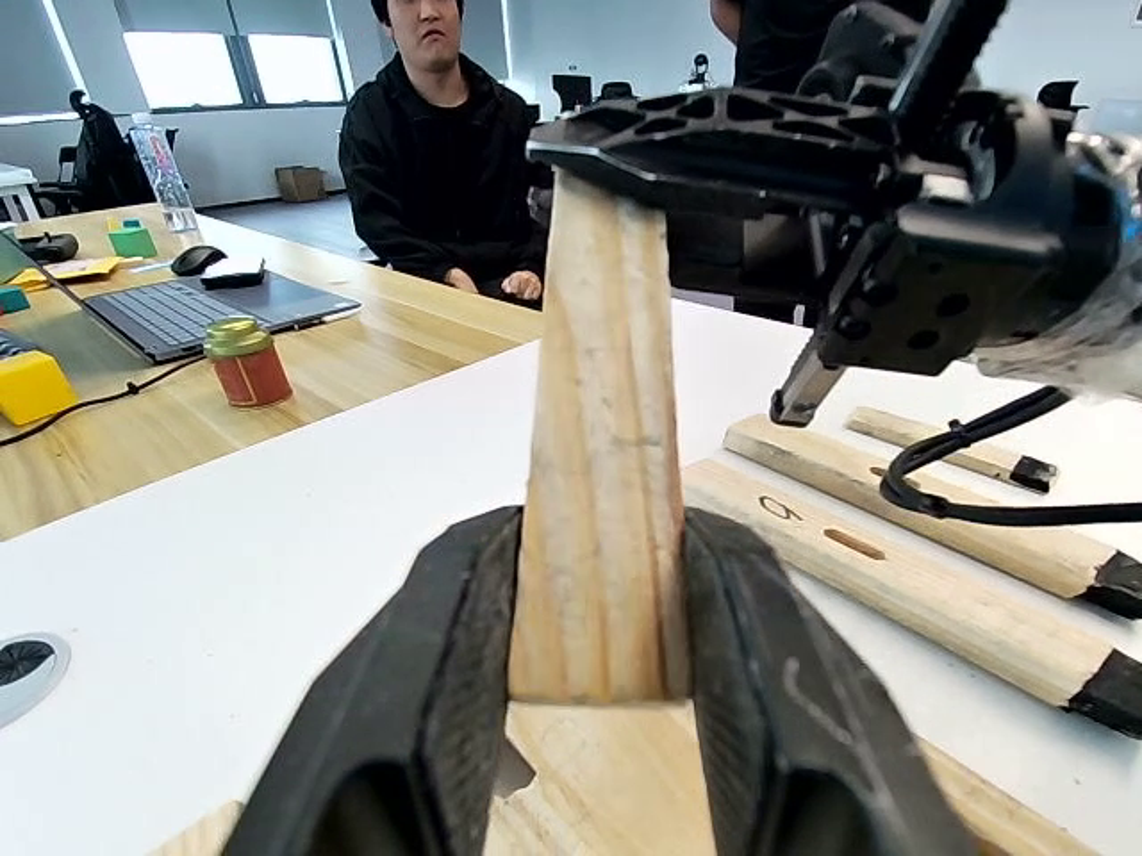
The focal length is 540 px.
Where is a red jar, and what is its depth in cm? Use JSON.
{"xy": [247, 362], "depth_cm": 47.8}
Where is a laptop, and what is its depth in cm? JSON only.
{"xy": [170, 311], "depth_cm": 68.8}
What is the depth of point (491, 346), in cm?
60.5
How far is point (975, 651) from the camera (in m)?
0.238
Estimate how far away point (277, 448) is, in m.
0.406
